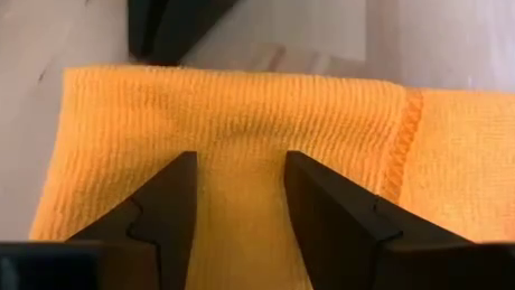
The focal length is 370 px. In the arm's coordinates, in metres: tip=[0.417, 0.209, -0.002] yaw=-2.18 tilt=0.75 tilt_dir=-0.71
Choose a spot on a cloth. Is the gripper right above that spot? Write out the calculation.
Cloth: pixel (462, 155)
Where the gripper would land: (242, 170)
Error right in the image: about 0.076 m
Error up in the image: about 0.006 m
Image right, in the arm's axes = (cos(yaw), sin(yaw)) = (cos(-2.18), sin(-2.18)) = (-0.572, -0.820)
Image up, in the arm's axes = (-sin(yaw), cos(yaw)) = (0.820, -0.572)
Move = error right * image right + error up * image up = 0.076 * (-0.572, -0.820) + 0.006 * (0.820, -0.572) = (-0.039, -0.066) m
Goal = tip + move = (0.417, 0.209) + (-0.039, -0.066) = (0.378, 0.143) m
Distance to move = sqrt((-0.039)^2 + (-0.066)^2) = 0.077 m
Lined up (within 0.02 m)? 0.077 >= 0.02, so no
